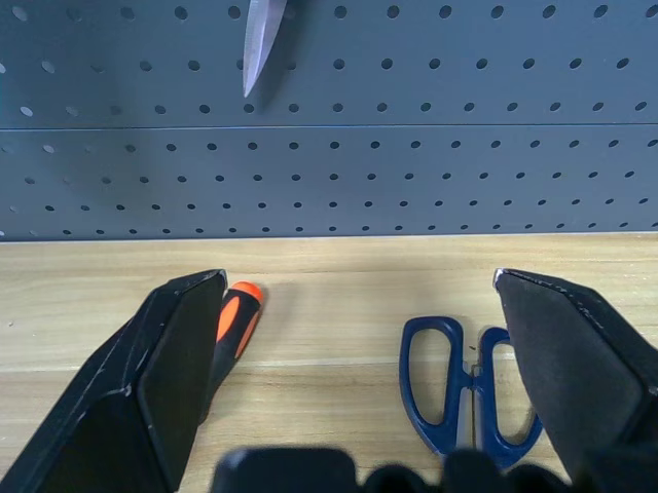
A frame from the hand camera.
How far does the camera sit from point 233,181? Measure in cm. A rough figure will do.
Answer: I'd say 26 cm.
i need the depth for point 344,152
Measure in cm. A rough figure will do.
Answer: Approximately 24 cm.
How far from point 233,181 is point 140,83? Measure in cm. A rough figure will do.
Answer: Close to 8 cm.
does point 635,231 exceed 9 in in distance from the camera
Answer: Yes.
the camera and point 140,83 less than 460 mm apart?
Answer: Yes.
